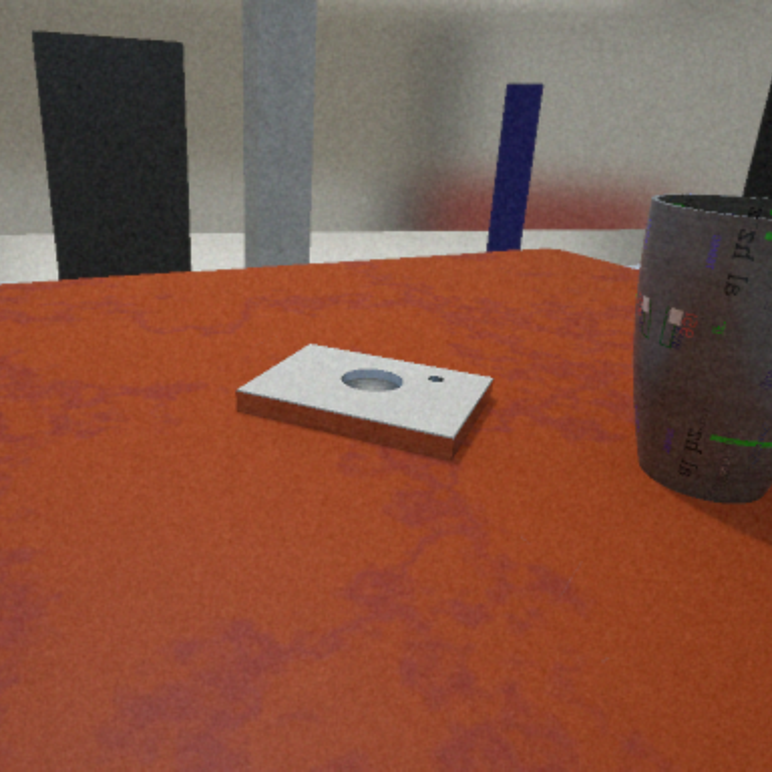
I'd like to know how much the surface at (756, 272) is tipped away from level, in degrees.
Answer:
87
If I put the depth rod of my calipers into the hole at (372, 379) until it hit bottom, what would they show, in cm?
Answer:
0.4
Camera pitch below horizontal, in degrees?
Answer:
22
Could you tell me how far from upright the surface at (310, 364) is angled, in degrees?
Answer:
90
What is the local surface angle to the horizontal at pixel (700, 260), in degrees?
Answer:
88
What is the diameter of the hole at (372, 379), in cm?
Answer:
2.5
